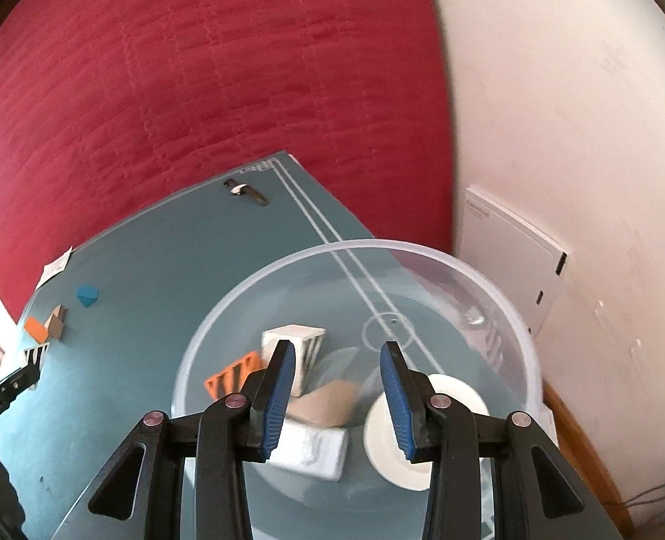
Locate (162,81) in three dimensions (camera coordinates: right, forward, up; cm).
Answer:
(-37.9, 42.8, 42.2)

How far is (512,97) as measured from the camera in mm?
466

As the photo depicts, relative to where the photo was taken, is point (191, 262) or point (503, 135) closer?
point (191, 262)

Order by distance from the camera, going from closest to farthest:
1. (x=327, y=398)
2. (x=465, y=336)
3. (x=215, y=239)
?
(x=327, y=398)
(x=465, y=336)
(x=215, y=239)

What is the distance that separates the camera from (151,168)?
53.1 centimetres

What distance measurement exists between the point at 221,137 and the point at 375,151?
1.286 feet

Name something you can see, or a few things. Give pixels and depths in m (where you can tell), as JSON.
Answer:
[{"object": "wall", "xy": [584, 149]}, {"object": "tan block", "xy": [331, 405], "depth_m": 0.136}, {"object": "clear bowl", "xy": [290, 267]}]

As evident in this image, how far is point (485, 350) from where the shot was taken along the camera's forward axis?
163 mm

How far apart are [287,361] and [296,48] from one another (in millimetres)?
665

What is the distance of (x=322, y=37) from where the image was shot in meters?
0.482

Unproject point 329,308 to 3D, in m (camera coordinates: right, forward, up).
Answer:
(-0.002, 0.227, -0.031)

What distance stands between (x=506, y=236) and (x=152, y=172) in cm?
94.1

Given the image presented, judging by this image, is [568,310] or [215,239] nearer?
[215,239]

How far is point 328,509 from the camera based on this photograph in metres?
0.110

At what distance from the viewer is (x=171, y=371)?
200mm

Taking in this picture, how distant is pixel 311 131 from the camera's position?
613 millimetres

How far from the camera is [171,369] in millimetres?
201

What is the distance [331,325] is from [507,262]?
0.711 m
